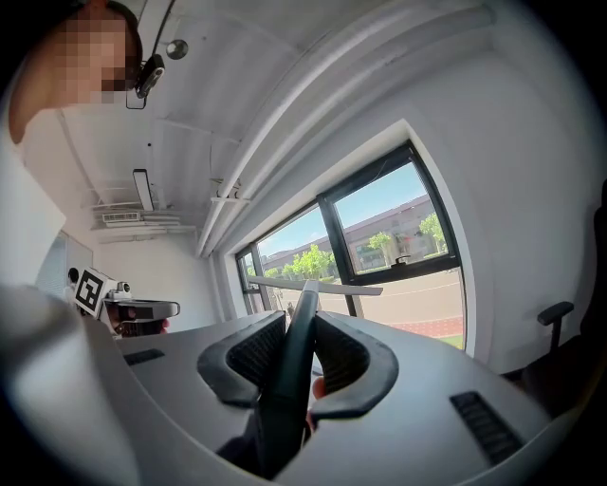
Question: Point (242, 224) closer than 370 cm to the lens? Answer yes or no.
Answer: yes

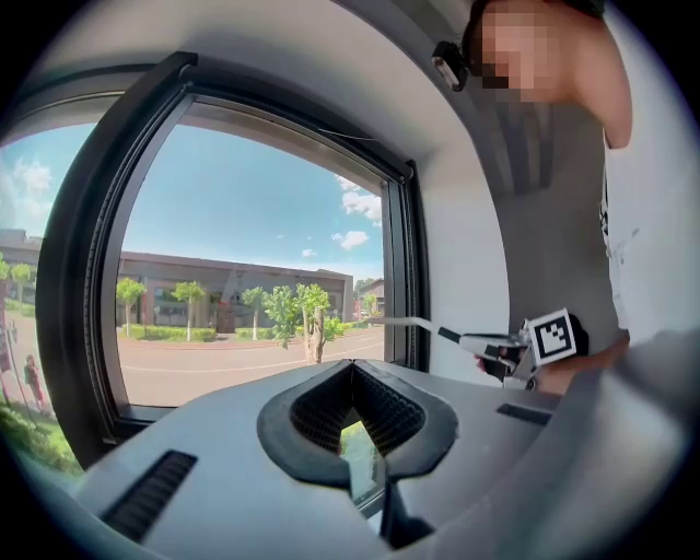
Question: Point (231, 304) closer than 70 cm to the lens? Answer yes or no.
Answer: yes

